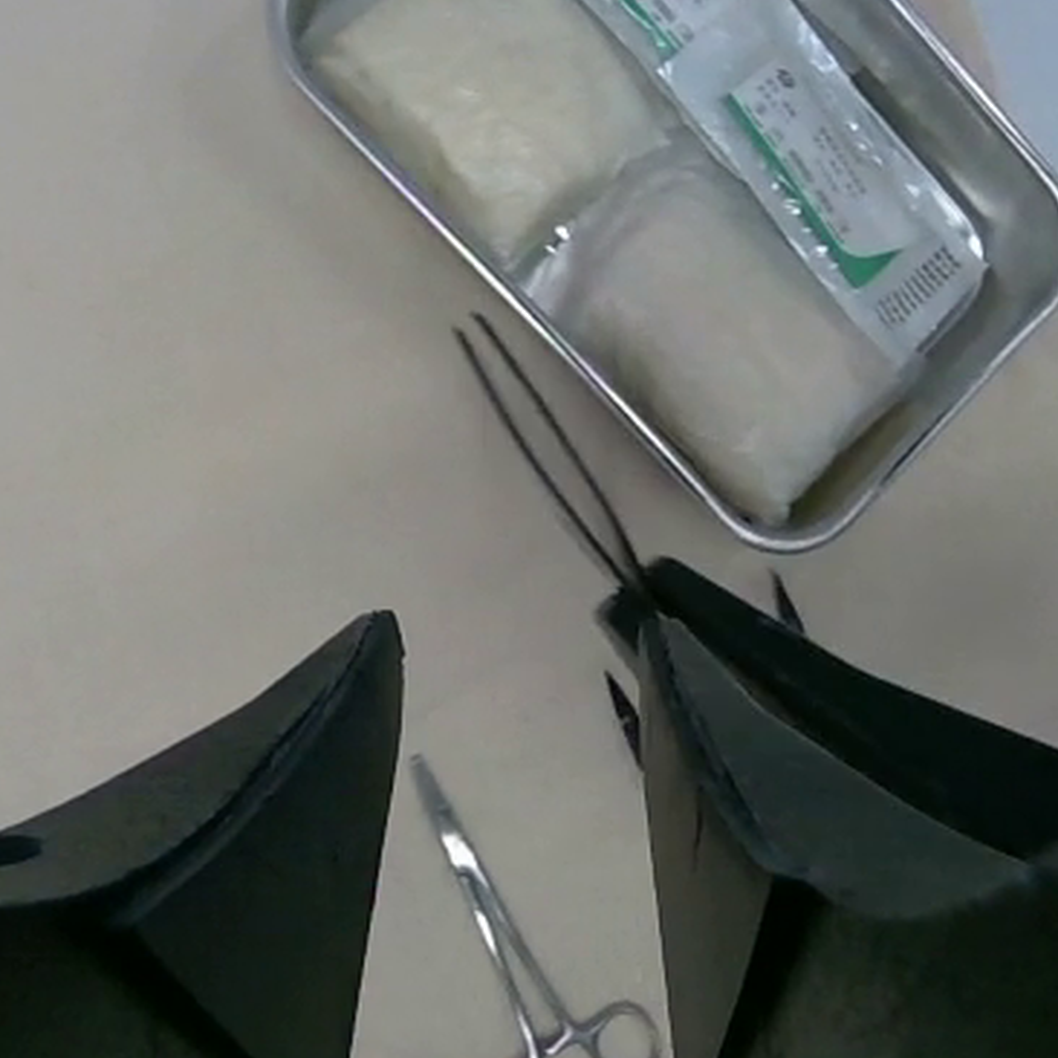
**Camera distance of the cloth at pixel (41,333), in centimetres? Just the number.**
35.5

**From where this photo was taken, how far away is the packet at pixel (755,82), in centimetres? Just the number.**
38.0

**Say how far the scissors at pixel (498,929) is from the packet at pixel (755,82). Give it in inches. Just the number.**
11.8

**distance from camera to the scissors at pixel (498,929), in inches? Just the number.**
15.3

